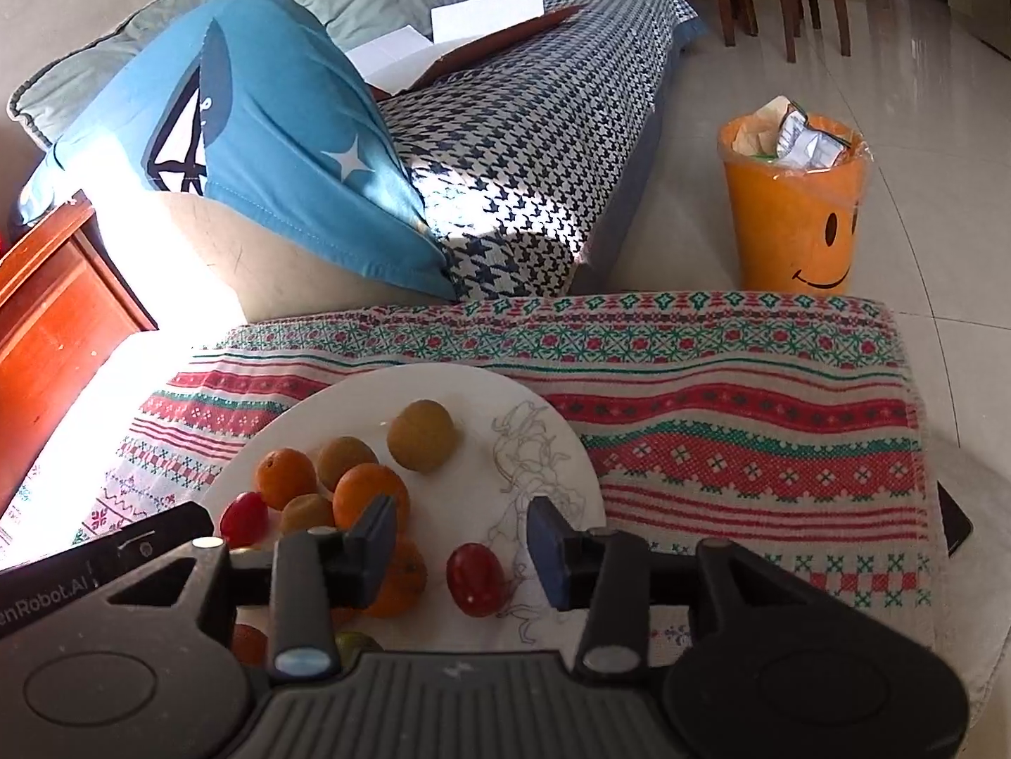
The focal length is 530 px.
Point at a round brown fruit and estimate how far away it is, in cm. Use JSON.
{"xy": [421, 435], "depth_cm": 22.0}
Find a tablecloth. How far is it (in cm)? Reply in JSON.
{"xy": [745, 446], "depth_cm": 17.5}
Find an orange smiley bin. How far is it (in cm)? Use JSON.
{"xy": [794, 213], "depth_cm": 47.3}
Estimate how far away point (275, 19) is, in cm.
22.0
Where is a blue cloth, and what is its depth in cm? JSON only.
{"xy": [266, 122], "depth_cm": 24.5}
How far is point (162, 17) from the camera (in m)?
0.646
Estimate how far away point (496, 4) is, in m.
0.774
